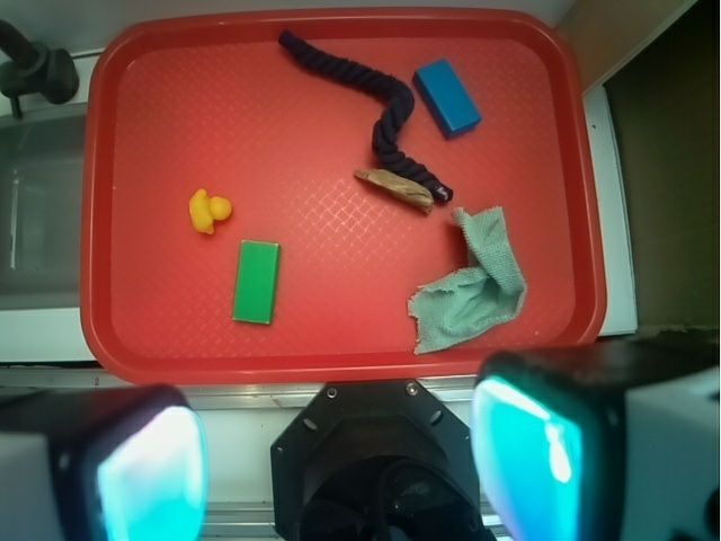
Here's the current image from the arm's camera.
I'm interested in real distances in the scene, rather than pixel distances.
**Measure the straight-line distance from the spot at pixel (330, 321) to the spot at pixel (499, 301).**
About 13.5 centimeters.

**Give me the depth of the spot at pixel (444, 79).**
About 30.5 centimeters.

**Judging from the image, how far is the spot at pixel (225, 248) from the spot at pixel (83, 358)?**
About 15.3 centimeters.

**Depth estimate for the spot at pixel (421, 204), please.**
About 29.4 centimeters.

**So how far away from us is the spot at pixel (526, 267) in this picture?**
About 30.1 centimeters.

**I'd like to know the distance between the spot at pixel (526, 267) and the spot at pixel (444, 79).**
About 17.1 centimeters.

